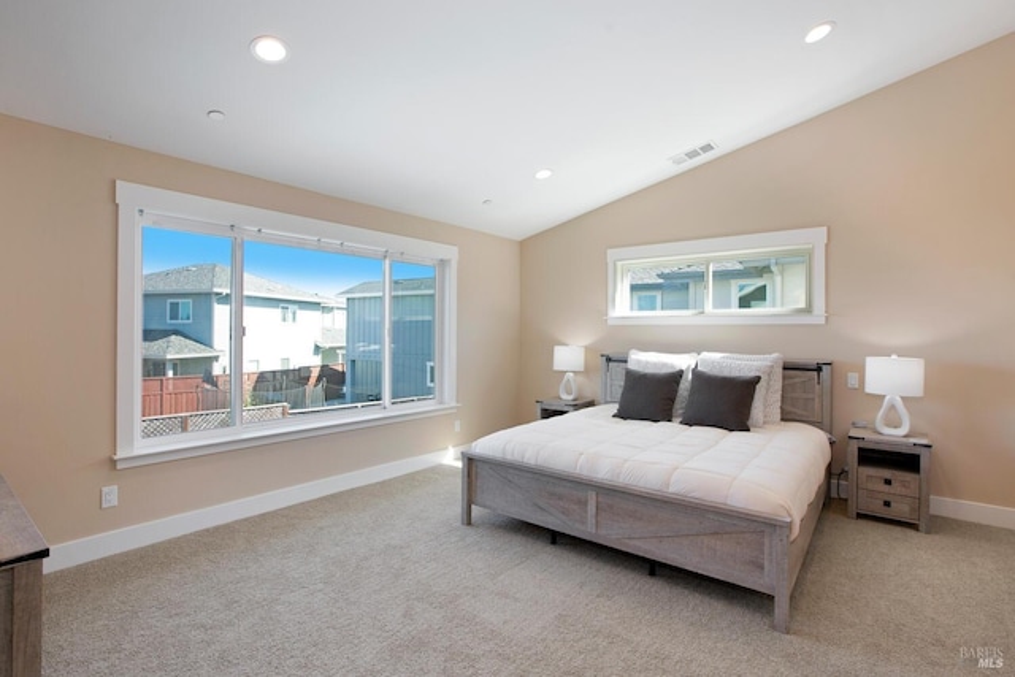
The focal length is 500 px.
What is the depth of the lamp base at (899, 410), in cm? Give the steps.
Opposite edges: (892, 394), (892, 436)
Actual size ≈ 29.2 cm
Size in pixels = 436 − 394 = 42 px
Depth = focal length × actual size ÷ size in pixels = 500 × 29.2 ÷ 42 = 347.6 cm
